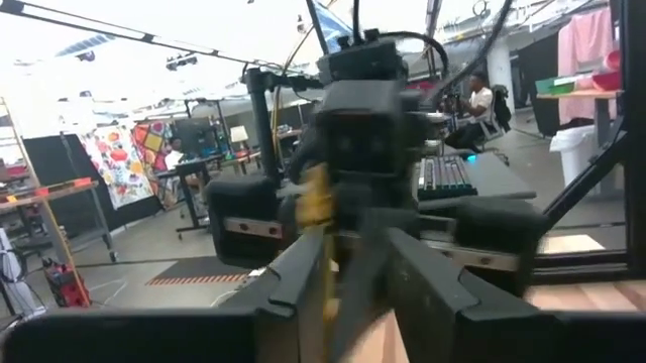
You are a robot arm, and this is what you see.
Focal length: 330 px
From where the picture was taken, the spot at (180, 251) is about 372.1 cm away.
Straight-line distance, the spot at (363, 124) to the spot at (583, 191): 49.9 cm.
The camera is separated from the spot at (363, 124) by 17.2 cm.
Looking through the camera, the spot at (583, 191) is about 49.7 cm away.
